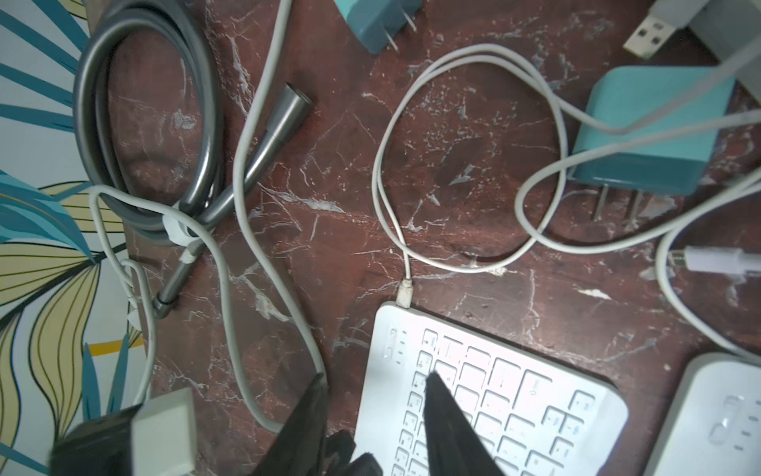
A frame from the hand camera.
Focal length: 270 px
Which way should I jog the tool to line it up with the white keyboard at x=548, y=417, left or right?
right

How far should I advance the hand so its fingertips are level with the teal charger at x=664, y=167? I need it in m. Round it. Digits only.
0.05

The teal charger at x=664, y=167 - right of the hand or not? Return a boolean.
True

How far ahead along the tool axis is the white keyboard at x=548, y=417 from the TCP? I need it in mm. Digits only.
37

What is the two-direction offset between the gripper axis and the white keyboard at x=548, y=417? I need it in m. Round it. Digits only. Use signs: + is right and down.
0.11, 0.08

